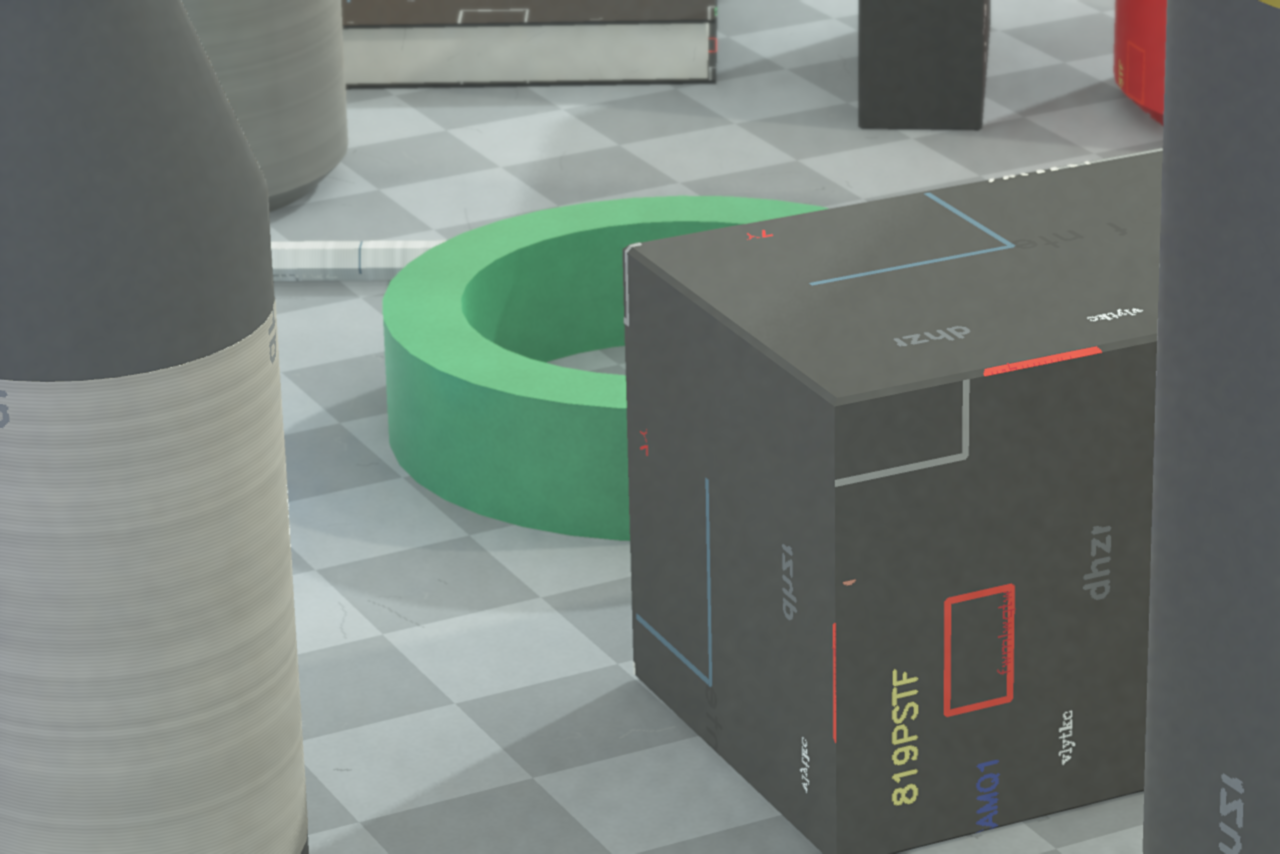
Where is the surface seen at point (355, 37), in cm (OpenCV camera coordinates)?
(-6.3, -8.6, 89.5)

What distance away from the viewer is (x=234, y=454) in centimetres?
51.2

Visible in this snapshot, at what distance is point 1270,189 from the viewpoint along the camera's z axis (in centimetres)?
42.5

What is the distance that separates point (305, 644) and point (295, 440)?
0.272ft

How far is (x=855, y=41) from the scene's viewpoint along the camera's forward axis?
3.026ft

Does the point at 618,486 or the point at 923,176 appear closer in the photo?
the point at 618,486

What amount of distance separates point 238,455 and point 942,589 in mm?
105

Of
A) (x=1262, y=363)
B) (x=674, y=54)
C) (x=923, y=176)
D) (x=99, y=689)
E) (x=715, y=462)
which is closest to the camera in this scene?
(x=1262, y=363)

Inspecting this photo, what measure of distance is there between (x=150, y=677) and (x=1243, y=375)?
0.507 ft

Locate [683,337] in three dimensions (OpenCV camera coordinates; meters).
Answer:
(0.006, -0.013, 0.583)

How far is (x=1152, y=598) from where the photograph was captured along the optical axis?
473 millimetres

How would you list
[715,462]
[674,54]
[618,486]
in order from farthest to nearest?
[674,54]
[618,486]
[715,462]

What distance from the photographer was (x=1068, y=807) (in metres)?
0.582

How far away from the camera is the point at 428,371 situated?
68.3 cm

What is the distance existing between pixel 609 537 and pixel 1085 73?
265 mm

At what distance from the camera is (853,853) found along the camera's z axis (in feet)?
1.863

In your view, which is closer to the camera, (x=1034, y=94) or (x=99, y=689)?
(x=99, y=689)

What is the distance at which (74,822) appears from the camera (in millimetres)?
522

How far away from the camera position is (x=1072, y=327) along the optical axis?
562mm

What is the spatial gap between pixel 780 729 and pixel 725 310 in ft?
0.198

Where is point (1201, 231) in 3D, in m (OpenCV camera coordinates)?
(0.061, -0.021, 0.439)

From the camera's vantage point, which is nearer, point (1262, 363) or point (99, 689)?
point (1262, 363)

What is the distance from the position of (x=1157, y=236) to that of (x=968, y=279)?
0.033 meters
